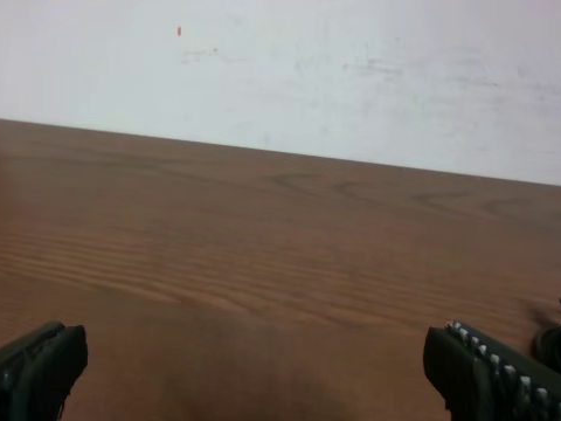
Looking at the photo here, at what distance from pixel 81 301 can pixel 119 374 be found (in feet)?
0.281

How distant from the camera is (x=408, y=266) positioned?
1.313ft

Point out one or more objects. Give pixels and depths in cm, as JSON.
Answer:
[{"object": "pale wall", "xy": [350, 70], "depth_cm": 55.4}]

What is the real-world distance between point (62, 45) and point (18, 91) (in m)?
0.124

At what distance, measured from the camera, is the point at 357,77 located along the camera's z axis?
55.8 cm

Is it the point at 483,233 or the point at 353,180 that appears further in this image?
the point at 353,180

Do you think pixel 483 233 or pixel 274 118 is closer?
pixel 483 233

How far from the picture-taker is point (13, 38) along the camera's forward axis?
55.6 cm

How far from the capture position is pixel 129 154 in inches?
21.98

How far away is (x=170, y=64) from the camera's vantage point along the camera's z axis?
0.564 m

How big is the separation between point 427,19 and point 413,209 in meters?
0.255

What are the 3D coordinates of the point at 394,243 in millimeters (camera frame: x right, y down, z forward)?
(126, 37, 431)

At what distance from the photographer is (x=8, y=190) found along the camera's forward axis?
442mm

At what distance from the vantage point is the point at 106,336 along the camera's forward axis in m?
0.284

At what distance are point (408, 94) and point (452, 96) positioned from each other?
63 mm

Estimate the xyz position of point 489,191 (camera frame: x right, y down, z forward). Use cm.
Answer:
(30.5, -2.8, 57.2)

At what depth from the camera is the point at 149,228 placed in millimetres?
408

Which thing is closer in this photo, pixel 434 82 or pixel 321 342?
pixel 321 342
